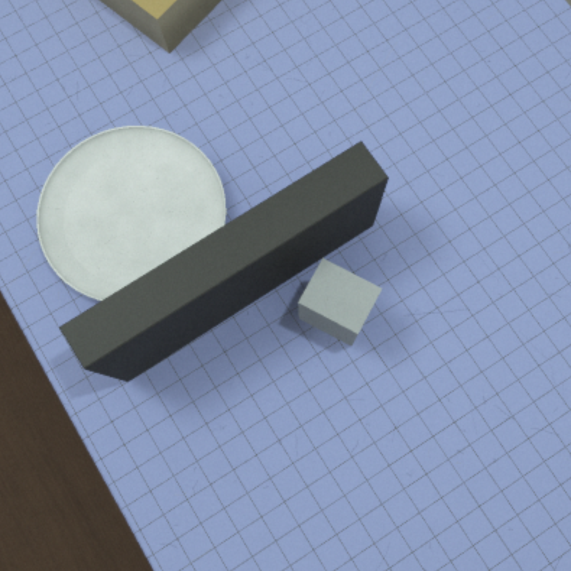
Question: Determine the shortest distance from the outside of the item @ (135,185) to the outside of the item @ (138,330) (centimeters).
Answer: 0.6

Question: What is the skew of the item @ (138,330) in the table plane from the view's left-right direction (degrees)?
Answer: 33

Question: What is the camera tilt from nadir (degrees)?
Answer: 16

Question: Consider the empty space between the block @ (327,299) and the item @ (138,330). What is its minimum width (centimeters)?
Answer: 1.4

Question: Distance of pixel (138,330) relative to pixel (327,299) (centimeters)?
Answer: 12.9

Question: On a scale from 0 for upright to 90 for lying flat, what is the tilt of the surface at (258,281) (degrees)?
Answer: 0

